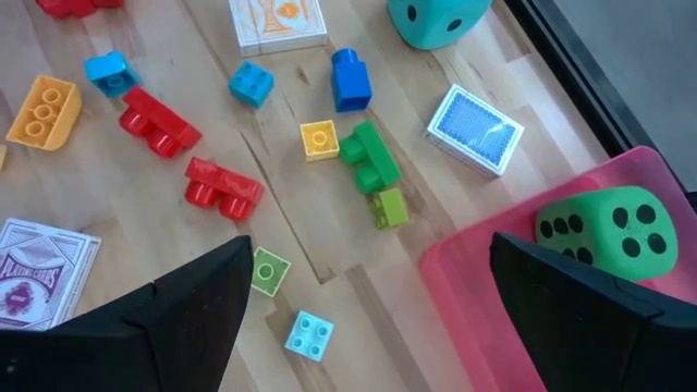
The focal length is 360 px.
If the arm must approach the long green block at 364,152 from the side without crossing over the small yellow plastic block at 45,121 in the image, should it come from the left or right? Right
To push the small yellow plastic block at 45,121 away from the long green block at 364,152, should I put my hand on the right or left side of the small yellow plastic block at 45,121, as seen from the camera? Right
